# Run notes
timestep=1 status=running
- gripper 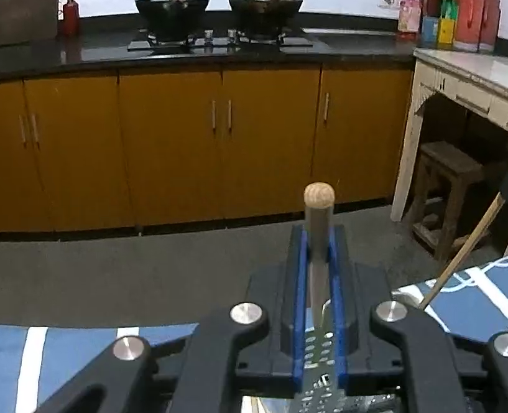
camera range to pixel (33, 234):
157 cm
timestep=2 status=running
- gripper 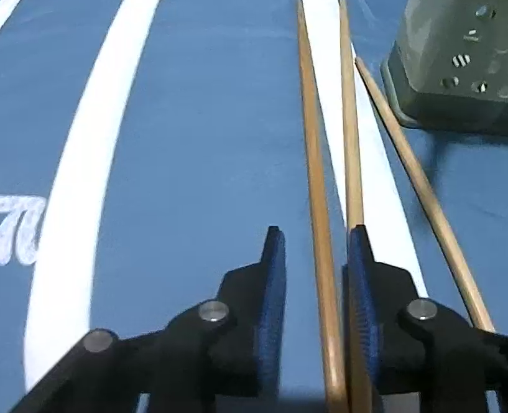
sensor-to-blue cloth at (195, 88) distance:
20 cm
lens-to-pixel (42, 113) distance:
18 cm
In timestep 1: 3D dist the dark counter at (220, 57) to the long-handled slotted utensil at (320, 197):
129 cm
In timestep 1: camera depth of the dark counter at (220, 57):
128 cm
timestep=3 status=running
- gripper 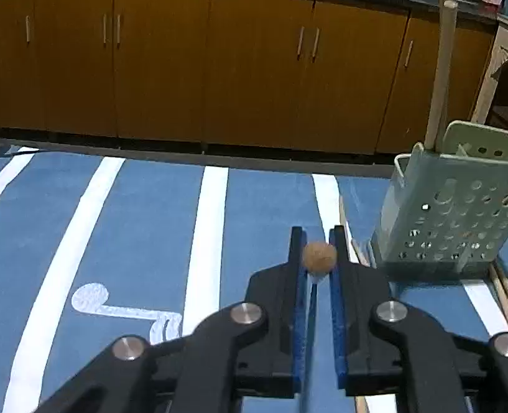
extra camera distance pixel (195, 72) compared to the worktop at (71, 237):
106 cm
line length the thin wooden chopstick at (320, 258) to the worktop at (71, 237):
31 cm
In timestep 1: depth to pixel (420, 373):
6 cm
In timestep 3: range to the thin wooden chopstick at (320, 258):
12 cm
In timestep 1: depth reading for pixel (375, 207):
183 cm
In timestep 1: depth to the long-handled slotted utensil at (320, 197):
11 cm
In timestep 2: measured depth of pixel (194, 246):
15 cm
